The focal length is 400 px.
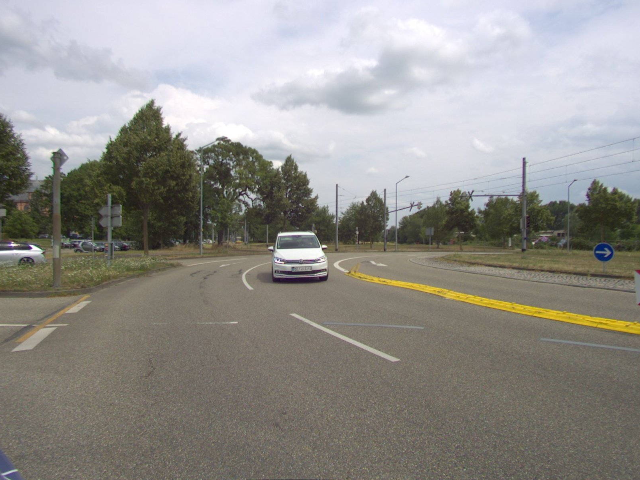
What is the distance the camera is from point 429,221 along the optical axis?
2793 inches

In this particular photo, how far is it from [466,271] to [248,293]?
34.0 feet

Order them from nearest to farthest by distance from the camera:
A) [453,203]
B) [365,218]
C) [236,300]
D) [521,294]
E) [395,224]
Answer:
[236,300] < [521,294] < [395,224] < [453,203] < [365,218]

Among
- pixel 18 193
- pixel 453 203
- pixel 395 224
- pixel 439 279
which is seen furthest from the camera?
pixel 453 203

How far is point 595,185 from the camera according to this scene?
61688mm

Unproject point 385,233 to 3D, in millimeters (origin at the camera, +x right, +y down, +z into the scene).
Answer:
(9057, -926, 56805)

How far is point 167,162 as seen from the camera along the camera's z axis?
1156 inches

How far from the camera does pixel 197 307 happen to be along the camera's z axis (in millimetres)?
8958

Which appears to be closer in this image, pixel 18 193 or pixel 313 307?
pixel 313 307

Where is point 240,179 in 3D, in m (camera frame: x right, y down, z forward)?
(-9.44, -6.97, 46.46)

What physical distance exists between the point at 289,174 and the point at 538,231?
4102cm

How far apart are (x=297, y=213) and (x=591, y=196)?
4462 cm

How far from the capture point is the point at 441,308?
28.1 ft

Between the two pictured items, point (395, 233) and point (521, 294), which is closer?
point (521, 294)

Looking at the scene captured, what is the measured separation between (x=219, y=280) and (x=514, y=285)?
34.6 feet

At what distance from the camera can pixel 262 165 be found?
153ft

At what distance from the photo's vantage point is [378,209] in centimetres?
6707

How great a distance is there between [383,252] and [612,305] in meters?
57.3

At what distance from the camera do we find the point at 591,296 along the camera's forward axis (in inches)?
406

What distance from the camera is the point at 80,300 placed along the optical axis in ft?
33.6

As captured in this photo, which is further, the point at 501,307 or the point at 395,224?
the point at 395,224

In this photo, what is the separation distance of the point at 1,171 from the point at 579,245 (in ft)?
273

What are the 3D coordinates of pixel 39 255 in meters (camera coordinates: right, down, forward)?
(-14.81, 0.81, 20.17)
